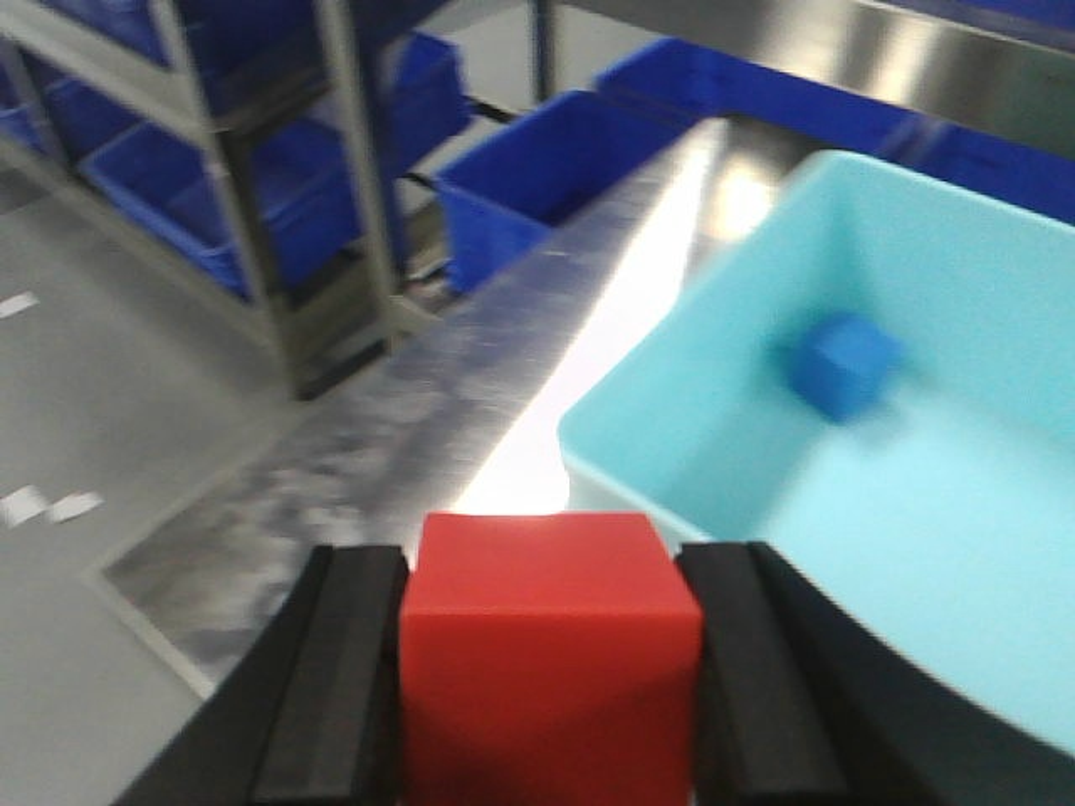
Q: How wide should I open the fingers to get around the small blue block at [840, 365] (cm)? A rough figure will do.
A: 5
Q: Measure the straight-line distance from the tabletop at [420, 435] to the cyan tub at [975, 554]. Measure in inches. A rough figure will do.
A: 10
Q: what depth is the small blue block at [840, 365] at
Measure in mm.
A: 395
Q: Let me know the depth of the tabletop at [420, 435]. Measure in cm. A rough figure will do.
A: 41
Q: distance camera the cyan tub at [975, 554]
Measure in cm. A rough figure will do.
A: 36
